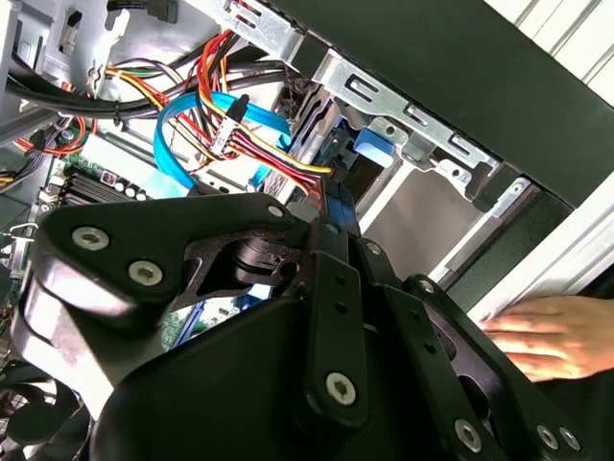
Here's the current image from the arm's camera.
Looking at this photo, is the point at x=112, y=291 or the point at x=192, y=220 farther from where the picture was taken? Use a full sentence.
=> Depth comparison of the point at x=112, y=291 and the point at x=192, y=220: the farther is the point at x=192, y=220.
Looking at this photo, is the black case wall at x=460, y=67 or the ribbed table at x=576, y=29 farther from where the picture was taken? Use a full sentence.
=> Depth comparison of the black case wall at x=460, y=67 and the ribbed table at x=576, y=29: the farther is the ribbed table.
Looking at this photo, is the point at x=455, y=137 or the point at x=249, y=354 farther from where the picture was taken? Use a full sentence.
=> Depth comparison of the point at x=455, y=137 and the point at x=249, y=354: the farther is the point at x=455, y=137.
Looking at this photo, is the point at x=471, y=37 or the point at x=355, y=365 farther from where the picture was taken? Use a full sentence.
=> Depth comparison of the point at x=471, y=37 and the point at x=355, y=365: the farther is the point at x=471, y=37.
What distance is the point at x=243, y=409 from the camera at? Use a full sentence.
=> The z-distance from the camera to the point at x=243, y=409 is 6.1 cm.
